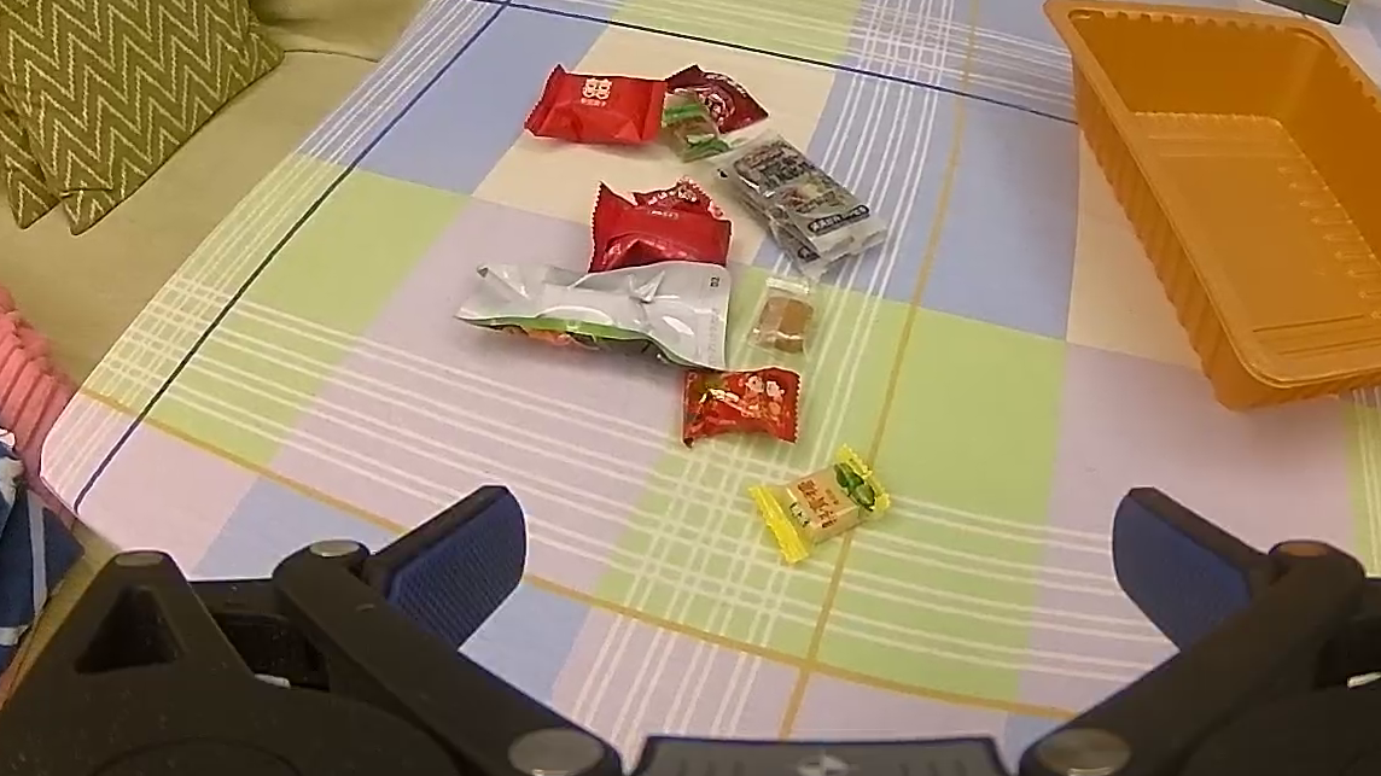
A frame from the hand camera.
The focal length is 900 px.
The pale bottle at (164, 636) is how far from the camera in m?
This image doesn't seem to have a pale bottle in it.
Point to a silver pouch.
(600, 313)
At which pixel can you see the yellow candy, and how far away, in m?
(821, 503), 0.318 m
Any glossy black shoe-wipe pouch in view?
nope
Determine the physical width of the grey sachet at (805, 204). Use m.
0.041 m
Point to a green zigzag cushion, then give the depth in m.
(97, 33), 0.757 m
